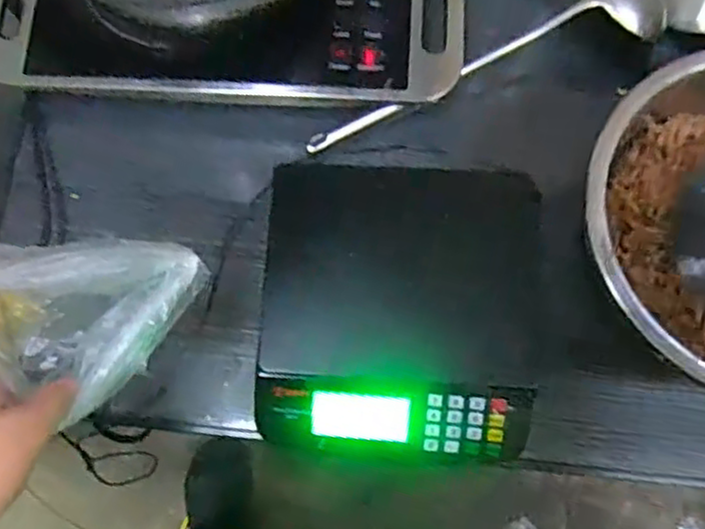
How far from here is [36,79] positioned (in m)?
0.62

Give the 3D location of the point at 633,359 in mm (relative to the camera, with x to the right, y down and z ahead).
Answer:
(219, 74, 555)

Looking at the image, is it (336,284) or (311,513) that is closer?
(336,284)

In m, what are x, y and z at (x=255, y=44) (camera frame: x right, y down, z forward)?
(-0.092, -0.210, 0.659)

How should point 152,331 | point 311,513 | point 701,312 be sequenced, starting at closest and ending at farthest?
point 152,331
point 701,312
point 311,513

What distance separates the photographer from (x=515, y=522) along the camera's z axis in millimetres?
1242

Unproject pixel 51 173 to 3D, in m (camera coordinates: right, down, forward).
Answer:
(-0.279, -0.084, 0.631)

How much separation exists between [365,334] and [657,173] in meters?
0.27

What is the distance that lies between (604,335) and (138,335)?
1.175 ft

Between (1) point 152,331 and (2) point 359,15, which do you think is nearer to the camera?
(1) point 152,331

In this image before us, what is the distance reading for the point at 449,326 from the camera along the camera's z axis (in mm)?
593

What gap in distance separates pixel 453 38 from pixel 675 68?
0.18 meters

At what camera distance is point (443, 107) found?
0.64 m

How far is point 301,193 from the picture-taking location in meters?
0.58

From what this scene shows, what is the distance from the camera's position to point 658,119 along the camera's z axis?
1.949 ft

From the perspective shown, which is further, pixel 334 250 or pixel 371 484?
pixel 371 484

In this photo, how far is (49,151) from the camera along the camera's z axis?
63.2 cm

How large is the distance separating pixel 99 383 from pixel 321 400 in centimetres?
20.2

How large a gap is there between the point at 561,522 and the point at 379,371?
0.82 meters

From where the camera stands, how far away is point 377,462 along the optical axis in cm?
124.6

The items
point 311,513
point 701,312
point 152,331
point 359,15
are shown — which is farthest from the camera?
point 311,513

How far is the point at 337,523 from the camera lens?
1.22 m

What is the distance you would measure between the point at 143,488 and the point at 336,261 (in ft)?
2.45
